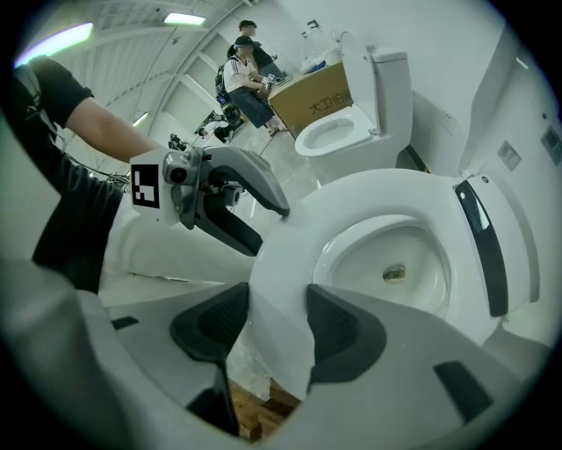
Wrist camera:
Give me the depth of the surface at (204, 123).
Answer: Somewhere near 290.0 cm.
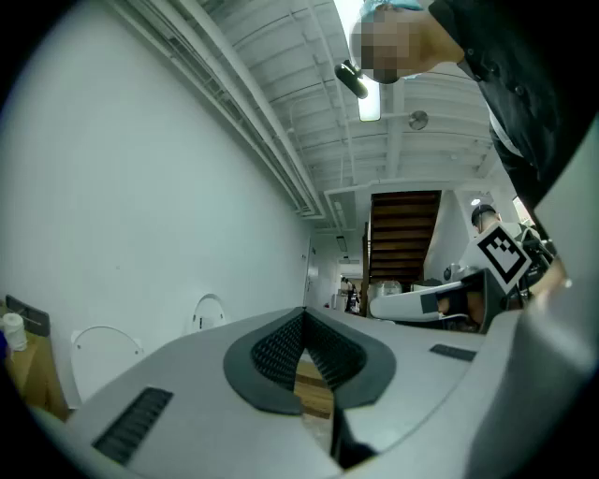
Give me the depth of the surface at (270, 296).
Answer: Somewhere near 178.6 cm.
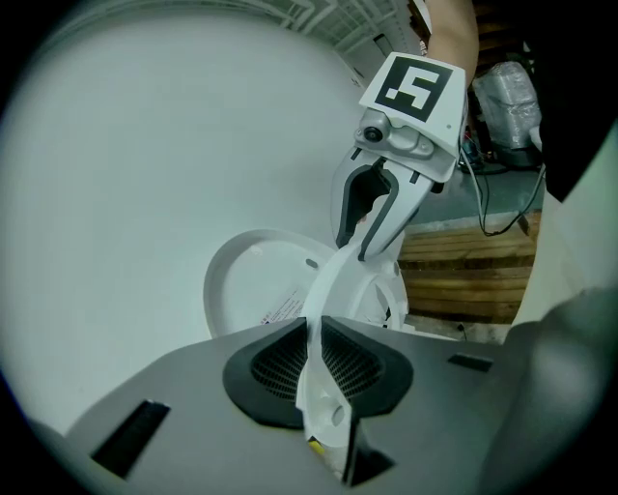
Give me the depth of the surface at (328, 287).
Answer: Somewhere near 12.6 cm.
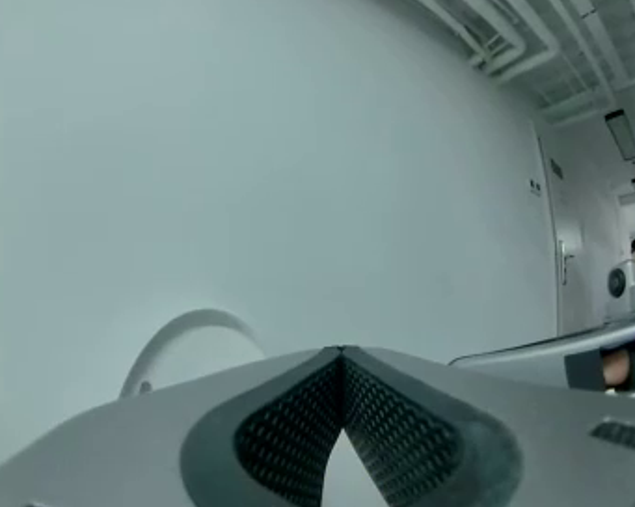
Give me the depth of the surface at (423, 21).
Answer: Somewhere near 125.5 cm.
